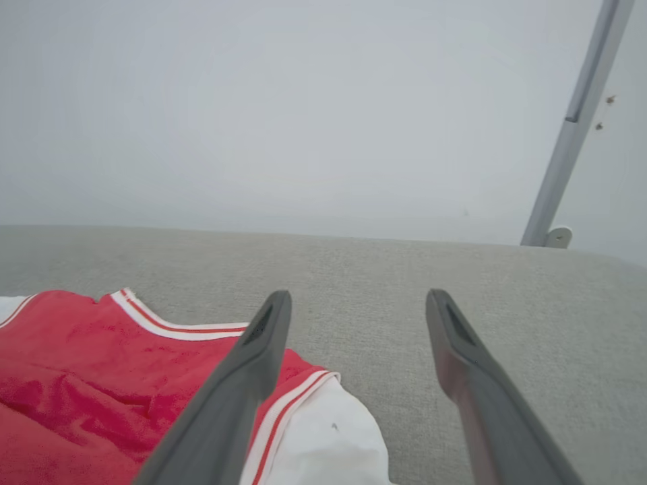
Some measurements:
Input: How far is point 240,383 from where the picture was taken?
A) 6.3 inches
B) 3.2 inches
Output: B
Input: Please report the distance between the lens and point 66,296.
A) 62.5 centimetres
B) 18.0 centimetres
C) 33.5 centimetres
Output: C
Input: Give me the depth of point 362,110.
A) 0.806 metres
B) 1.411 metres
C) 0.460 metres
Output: C
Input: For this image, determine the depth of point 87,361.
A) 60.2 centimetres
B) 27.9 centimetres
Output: B
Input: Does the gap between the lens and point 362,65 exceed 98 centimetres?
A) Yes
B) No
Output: B
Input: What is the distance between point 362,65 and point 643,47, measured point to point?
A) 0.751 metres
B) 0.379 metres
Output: B
